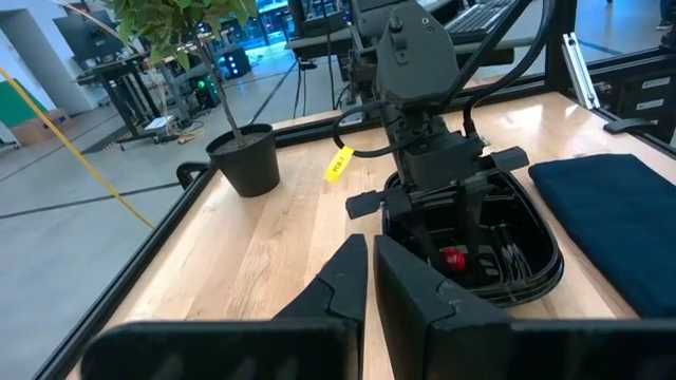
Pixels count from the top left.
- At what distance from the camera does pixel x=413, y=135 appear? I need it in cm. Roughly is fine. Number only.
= 31
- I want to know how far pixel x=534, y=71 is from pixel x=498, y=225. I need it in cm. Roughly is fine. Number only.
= 55
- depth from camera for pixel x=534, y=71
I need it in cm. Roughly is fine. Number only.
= 77
